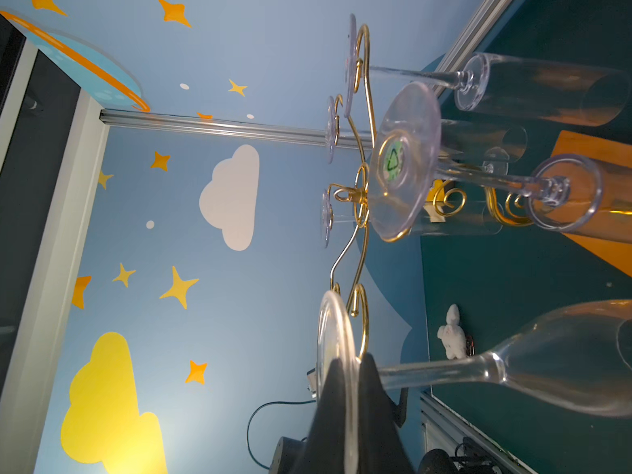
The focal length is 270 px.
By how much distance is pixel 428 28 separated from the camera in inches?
19.27

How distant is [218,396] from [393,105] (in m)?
0.83

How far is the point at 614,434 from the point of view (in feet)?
0.99

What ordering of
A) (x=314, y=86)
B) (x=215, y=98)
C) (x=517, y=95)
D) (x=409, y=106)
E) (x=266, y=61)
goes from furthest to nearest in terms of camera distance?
1. (x=215, y=98)
2. (x=314, y=86)
3. (x=266, y=61)
4. (x=517, y=95)
5. (x=409, y=106)

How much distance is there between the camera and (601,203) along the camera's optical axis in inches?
5.08

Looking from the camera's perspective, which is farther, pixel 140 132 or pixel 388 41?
pixel 140 132

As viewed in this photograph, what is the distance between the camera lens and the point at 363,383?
8.0 centimetres

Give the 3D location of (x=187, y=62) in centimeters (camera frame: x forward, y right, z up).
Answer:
(62.8, -28.9, 37.5)

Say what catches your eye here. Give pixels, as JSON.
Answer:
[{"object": "wine glass", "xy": [584, 358]}]

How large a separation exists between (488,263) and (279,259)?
554 millimetres

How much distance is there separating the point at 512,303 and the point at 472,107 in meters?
0.38

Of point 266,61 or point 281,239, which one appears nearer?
point 266,61

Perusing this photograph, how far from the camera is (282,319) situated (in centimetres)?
81.1

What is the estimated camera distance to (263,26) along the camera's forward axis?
1.712 feet

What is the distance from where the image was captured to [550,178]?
146mm

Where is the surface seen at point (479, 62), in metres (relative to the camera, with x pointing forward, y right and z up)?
(0.201, 0.136, 0.135)

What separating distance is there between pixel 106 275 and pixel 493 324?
940 millimetres

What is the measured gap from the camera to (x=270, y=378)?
78.5cm
